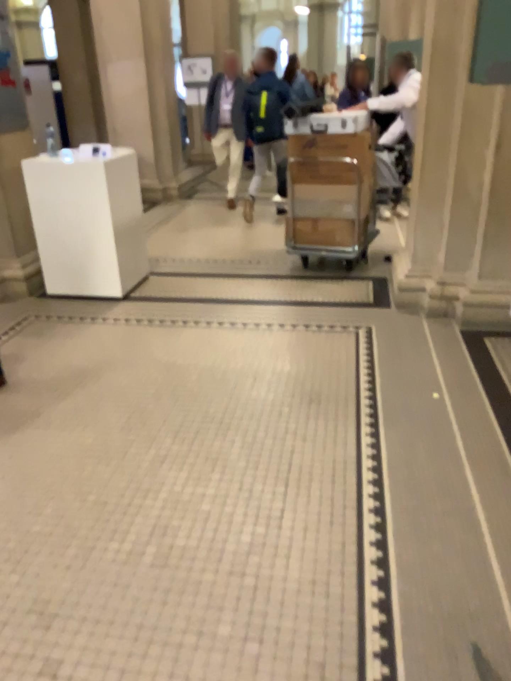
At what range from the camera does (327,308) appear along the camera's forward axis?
3.94 metres

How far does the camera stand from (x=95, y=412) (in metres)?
2.72

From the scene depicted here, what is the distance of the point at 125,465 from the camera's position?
233 centimetres

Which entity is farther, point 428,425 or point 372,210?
point 372,210

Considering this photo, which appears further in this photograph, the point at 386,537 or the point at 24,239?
the point at 24,239

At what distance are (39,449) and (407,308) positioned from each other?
2.52 m

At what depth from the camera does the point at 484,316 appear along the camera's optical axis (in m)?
3.39

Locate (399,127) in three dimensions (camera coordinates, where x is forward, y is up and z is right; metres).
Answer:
(4.43, 1.66, 1.12)

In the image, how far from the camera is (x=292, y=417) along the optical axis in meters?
2.63

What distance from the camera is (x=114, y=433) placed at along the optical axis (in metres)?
2.55

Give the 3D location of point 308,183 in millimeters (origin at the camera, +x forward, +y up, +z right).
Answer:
(4328, 1192, 401)

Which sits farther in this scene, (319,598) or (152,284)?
(152,284)

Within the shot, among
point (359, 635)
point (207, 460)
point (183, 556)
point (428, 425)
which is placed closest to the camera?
point (359, 635)

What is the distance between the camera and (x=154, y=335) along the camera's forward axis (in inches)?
141

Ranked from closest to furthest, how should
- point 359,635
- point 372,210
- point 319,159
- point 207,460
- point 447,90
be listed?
point 359,635, point 207,460, point 447,90, point 319,159, point 372,210

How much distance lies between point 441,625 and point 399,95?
3.81m

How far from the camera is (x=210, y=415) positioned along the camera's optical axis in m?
2.67

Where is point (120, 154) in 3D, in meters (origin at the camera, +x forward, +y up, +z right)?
(4.11, 1.34, -1.00)

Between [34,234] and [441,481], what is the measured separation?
332 centimetres

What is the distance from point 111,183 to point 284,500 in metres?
2.70

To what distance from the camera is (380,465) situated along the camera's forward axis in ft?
7.50

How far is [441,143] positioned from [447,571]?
2.58 metres

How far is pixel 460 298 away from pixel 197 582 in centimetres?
250
